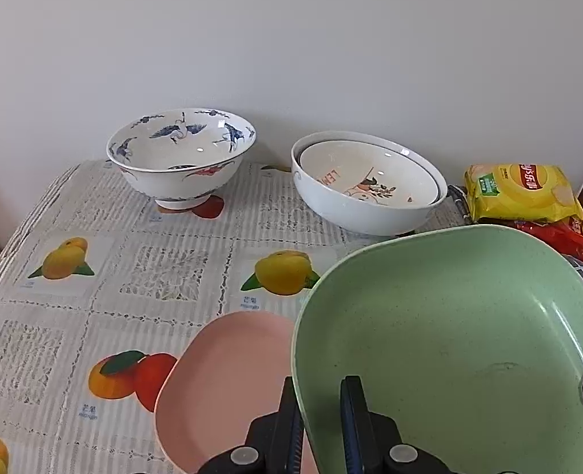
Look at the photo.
### Depth of the surface at (x=504, y=432) from the viewer, in cm? Roughly is fine. Don't use digits.
eleven centimetres

### Work out whether the surface at (x=289, y=34) or the surface at (x=199, y=411) is the more distant one.
the surface at (x=289, y=34)

### I need to know which of the surface at (x=235, y=131) and the surface at (x=123, y=257) is farther from the camera.
the surface at (x=235, y=131)

### Range to the surface at (x=92, y=132), in cm? Roughly is fine. Don't use digits.
forty-eight centimetres

